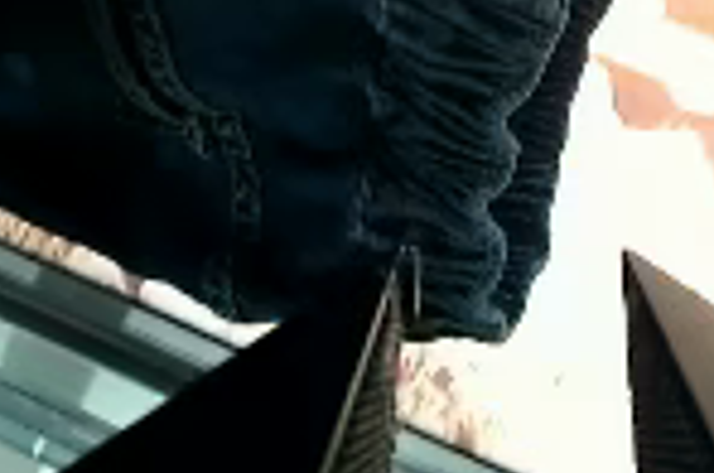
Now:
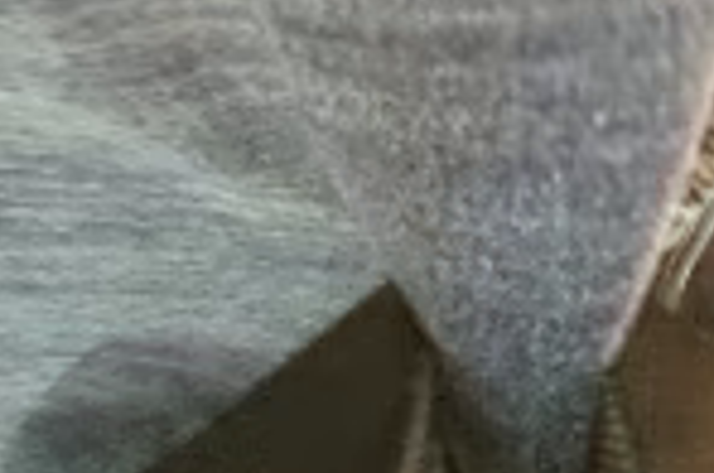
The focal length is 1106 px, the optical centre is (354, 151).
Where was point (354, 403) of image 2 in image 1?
on the gripper
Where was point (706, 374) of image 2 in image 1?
on the gripper
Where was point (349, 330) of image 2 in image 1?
on the gripper
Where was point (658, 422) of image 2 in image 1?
on the gripper
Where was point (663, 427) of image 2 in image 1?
on the gripper
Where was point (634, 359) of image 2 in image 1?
on the gripper
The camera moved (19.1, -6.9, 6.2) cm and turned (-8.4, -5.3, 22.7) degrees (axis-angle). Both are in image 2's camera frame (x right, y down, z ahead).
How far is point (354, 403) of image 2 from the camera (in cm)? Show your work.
Match in image 1: it moves with the camera, so can't triangulate
Depth by eye ≈ 11.4 cm
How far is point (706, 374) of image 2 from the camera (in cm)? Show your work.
Match in image 1: it moves with the camera, so can't triangulate
Depth by eye ≈ 11.9 cm
